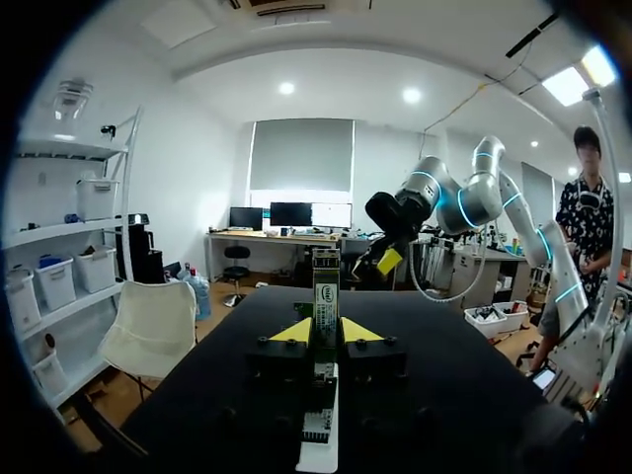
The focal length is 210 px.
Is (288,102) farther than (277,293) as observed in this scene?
Yes

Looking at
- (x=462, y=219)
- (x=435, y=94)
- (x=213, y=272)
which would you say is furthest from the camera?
(x=213, y=272)

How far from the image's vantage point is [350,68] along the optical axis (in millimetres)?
1622

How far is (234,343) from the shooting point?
0.387 m

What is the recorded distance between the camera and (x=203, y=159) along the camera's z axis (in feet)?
7.635

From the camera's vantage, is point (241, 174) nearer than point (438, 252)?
No

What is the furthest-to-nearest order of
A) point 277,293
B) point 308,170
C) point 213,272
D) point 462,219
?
point 308,170, point 213,272, point 277,293, point 462,219

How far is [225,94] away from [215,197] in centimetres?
151.2

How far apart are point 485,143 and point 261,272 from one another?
3.191 m

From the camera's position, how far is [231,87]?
73.67 inches

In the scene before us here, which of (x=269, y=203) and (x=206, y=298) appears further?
(x=269, y=203)

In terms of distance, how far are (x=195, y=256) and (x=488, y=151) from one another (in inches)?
115.94

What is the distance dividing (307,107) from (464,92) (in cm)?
214.3

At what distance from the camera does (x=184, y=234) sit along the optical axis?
6.937ft

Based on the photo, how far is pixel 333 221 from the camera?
2.993m

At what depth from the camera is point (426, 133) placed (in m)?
2.811

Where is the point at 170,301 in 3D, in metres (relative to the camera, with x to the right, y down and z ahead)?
(-0.834, 0.323, 0.854)

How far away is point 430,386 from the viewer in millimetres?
266

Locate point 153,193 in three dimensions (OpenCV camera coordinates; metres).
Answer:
(-1.772, -0.501, 1.554)

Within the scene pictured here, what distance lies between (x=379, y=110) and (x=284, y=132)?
153.3cm

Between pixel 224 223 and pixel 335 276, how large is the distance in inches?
132.23

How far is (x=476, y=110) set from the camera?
176.0 centimetres

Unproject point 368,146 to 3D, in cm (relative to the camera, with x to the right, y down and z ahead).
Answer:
(66.6, -146.3, 292.2)
